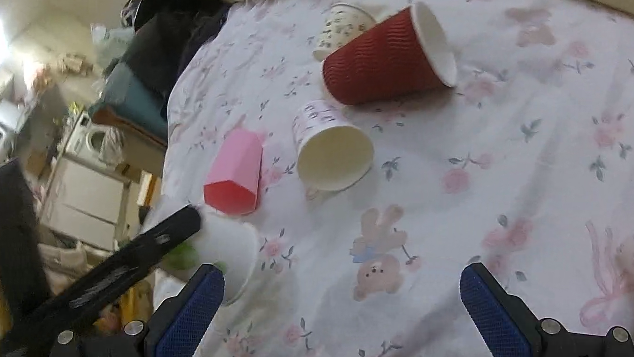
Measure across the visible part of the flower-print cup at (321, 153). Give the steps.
True span ≈ 6.5 cm
Edges: (300, 178), (349, 122)
Span in pixels = √((349 - 300)² + (178 - 122)²) = 74 px
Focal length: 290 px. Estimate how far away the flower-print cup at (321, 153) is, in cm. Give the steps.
Distance from the camera = focal length · true span / span in pixels = 290 · 6.5 / 74 = 25.5 cm
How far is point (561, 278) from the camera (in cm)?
13.7
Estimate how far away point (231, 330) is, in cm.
27.4
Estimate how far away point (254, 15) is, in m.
0.62
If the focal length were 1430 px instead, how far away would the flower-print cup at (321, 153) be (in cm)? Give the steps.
Distance from the camera = focal length · true span / span in pixels = 1430 · 6.5 / 74 = 125.6 cm
